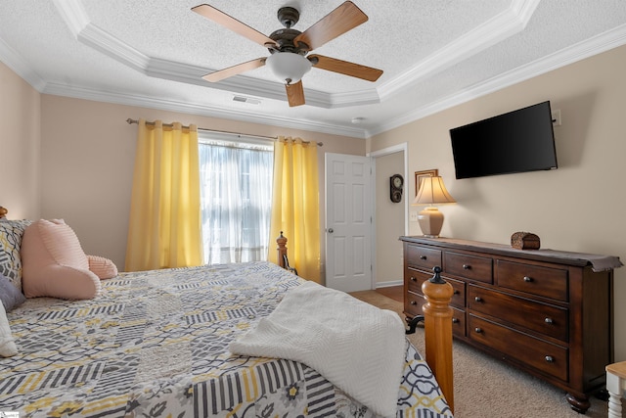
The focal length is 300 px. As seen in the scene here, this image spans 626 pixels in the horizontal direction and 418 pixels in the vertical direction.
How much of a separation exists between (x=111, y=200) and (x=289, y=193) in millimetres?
2023

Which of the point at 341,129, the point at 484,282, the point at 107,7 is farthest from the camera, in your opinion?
the point at 341,129

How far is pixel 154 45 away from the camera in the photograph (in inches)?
97.5

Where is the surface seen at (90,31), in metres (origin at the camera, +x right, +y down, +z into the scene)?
(-1.70, -1.35, 2.25)

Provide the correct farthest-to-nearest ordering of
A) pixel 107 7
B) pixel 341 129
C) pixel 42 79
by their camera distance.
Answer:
pixel 341 129 → pixel 42 79 → pixel 107 7

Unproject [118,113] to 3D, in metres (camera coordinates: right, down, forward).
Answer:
(-2.12, -1.05, 3.23)

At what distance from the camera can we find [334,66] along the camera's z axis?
2.02 m

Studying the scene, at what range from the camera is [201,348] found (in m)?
1.11

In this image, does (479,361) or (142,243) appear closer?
(479,361)

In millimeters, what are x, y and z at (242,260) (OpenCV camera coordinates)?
(-900, 658, 3750)

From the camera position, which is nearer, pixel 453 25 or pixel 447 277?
pixel 453 25

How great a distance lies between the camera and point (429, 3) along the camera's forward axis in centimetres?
198

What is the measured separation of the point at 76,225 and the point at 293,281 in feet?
8.34

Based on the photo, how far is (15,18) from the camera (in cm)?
197

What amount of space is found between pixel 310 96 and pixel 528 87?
6.98 ft

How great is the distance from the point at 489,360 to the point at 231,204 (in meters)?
3.12

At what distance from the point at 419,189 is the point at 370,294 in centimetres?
175

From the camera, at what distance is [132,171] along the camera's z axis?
3.29 metres

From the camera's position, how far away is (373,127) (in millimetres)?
4484

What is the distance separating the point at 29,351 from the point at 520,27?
3.19 m

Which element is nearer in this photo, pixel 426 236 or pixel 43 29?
pixel 43 29

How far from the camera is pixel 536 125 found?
2.40 meters

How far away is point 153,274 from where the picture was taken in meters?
2.39
